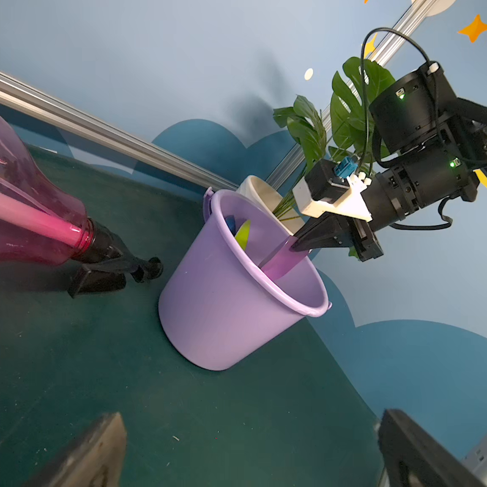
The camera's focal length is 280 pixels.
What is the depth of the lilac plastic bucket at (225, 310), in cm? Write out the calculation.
True span ≈ 15.9 cm
Edge pixels: (200, 231), (264, 343)
Apparent span = √((264 - 200)² + (343 - 231)²) = 129 px
Distance = focal length · true span / apparent span = 280 · 15.9 / 129 = 34.5 cm
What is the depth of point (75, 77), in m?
0.440
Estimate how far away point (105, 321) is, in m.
0.335
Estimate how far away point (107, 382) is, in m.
0.293
